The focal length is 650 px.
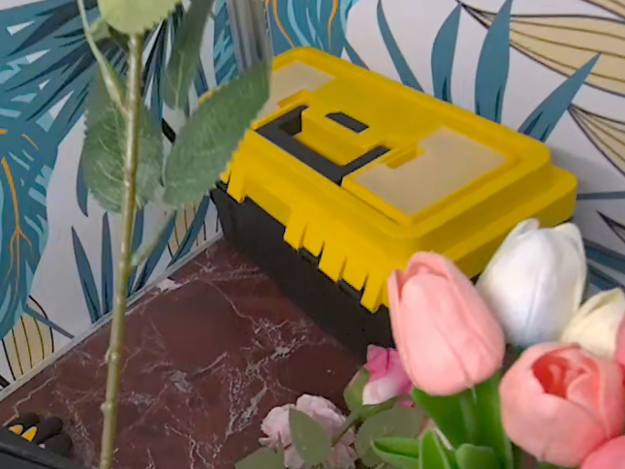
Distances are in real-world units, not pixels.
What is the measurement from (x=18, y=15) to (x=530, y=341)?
0.570m

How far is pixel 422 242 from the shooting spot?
0.510m

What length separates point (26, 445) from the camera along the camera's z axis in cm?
21.5

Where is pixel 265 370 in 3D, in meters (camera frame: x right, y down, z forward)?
(-0.052, 0.129, 0.659)

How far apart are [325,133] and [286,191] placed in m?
0.069

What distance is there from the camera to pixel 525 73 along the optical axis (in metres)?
0.652

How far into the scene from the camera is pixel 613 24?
0.591 metres

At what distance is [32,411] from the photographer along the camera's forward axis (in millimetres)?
625

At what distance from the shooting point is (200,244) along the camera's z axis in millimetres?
913

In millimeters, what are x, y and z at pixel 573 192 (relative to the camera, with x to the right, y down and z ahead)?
(185, -23, 569)

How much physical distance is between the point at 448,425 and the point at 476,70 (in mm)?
485

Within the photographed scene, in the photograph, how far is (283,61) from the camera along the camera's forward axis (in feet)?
2.490

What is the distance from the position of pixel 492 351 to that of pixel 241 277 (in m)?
0.554

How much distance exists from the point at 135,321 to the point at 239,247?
0.508 feet

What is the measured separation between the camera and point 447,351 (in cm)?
23.7

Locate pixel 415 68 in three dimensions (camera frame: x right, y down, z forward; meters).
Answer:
(0.089, -0.147, 0.725)

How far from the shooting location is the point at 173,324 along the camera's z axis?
0.726 meters
